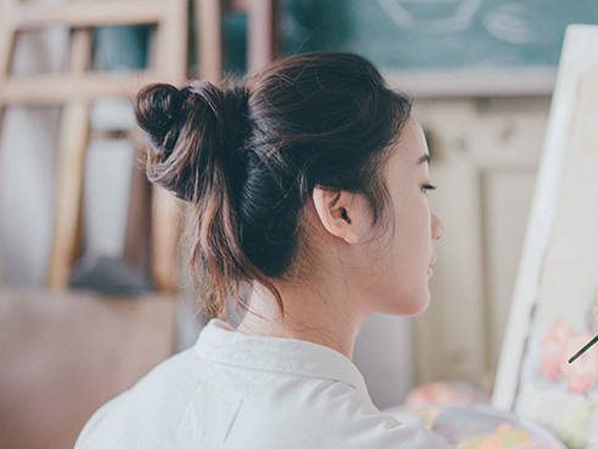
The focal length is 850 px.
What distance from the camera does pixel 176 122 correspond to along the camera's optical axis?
0.92m

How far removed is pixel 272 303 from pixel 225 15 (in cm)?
133

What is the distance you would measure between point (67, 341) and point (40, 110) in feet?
2.14

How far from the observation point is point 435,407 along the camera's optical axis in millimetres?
1282

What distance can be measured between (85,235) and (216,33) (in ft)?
2.10

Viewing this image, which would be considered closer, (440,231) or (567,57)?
(440,231)

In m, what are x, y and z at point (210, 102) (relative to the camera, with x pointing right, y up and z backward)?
(-0.09, 0.12, -0.90)

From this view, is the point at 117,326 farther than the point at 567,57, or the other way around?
the point at 117,326

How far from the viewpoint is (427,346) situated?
2055 millimetres

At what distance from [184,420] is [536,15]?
145 centimetres

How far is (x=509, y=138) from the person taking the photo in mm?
1997

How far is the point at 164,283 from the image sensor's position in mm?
1969

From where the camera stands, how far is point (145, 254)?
2065 mm

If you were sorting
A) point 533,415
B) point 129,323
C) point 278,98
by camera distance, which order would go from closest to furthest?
point 278,98
point 533,415
point 129,323

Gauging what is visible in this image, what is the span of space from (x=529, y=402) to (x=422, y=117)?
37.6 inches

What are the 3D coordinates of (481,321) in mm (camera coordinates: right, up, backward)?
(439, -233, -2018)

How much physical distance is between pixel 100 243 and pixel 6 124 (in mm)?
397

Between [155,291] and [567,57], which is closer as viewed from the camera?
[567,57]

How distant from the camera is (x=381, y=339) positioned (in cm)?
205

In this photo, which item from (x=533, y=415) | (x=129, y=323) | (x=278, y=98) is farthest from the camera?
(x=129, y=323)

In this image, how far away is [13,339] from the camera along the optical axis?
2.01 metres

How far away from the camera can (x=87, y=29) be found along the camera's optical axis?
2.10 meters

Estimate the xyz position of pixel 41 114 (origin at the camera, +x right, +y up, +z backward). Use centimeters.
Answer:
(-66, 28, -226)
